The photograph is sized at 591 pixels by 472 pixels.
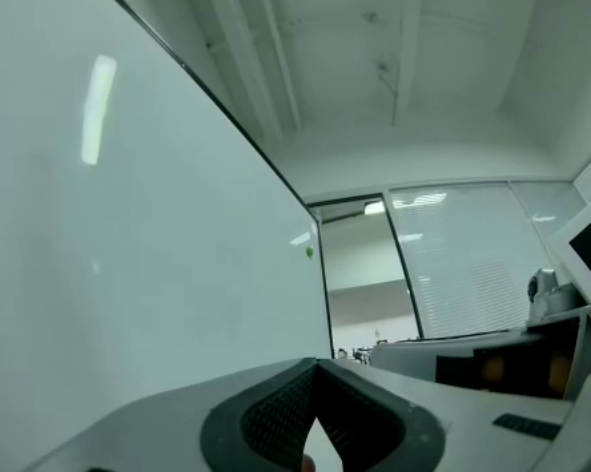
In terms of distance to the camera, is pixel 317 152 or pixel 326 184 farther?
pixel 317 152

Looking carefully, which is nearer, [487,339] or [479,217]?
[487,339]

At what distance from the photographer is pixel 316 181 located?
162.4cm

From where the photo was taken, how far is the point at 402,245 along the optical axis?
4.017 ft

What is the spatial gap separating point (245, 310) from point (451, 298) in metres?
1.293

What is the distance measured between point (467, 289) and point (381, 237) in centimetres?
208.3

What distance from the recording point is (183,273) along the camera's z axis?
19.7 cm

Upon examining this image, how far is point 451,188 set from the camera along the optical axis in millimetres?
1339

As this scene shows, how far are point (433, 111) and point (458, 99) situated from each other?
41.5 centimetres

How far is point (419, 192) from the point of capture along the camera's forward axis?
138.8 cm

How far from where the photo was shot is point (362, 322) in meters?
2.805

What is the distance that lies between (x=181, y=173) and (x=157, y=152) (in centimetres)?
3.8

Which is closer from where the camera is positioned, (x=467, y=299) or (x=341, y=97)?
(x=467, y=299)

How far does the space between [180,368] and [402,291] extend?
3.244 meters

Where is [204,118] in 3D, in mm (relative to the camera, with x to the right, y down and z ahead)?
(-147, -191, 296)

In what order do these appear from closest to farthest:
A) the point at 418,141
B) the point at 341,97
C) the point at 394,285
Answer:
the point at 418,141 < the point at 341,97 < the point at 394,285

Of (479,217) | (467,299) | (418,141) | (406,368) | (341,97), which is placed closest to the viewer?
(406,368)

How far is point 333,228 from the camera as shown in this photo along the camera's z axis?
3347 mm

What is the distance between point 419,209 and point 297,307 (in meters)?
1.346

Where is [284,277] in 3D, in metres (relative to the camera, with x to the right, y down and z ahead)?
(-0.023, 0.080, 0.383)

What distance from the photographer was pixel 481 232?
1.124 meters

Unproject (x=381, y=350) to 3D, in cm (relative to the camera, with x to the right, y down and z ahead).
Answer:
(5.5, 7.3, 10.8)

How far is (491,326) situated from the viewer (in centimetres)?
84.0
